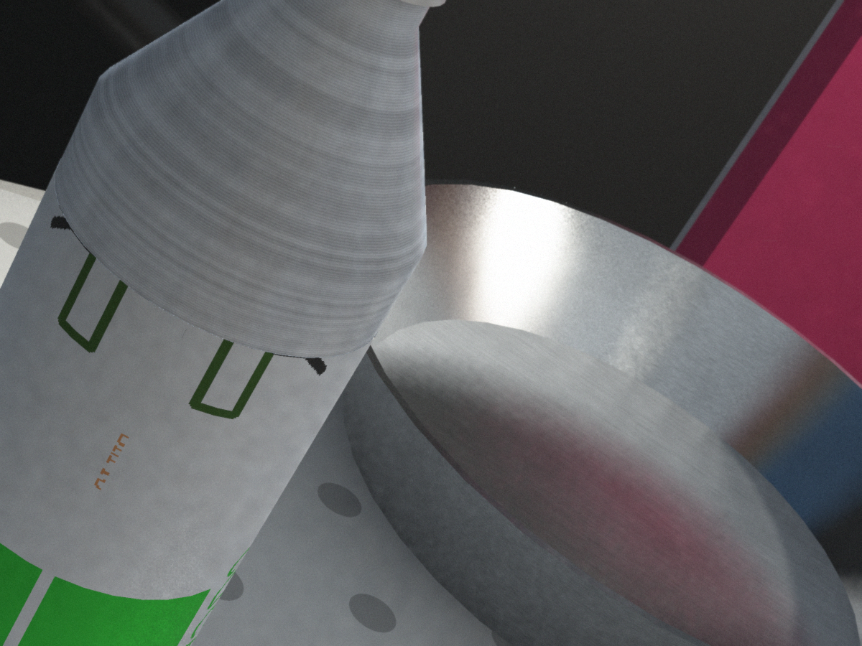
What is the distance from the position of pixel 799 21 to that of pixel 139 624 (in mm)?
735

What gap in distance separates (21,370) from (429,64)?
626 mm

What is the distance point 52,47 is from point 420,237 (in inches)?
22.26

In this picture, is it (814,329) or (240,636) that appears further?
(814,329)

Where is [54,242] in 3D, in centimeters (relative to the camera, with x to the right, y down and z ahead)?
(-6.9, -1.5, 32.9)

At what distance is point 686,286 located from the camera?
662 millimetres

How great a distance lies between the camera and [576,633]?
471 mm

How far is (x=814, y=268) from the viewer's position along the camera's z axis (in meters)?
1.713

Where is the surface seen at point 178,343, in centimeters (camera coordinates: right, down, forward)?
(-4.5, 0.4, 32.1)

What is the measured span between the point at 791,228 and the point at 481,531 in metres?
1.251

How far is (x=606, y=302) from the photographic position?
2.154 feet

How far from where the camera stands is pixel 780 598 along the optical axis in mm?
579

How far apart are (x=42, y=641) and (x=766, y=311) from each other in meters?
0.372

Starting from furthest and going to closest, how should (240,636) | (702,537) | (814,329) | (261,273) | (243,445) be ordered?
(814,329)
(702,537)
(240,636)
(243,445)
(261,273)

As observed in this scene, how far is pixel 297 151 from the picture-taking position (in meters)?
0.312

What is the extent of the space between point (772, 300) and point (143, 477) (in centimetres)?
143.9

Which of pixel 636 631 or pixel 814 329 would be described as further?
pixel 814 329

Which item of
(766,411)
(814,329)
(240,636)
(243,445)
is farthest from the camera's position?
(814,329)

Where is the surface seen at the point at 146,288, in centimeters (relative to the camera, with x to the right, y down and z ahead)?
(-5.1, -0.6, 31.8)

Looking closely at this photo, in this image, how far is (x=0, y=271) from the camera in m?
0.518

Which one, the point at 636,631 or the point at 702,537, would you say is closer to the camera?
the point at 636,631

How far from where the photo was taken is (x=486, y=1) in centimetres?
92.7

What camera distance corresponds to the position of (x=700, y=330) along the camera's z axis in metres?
0.661
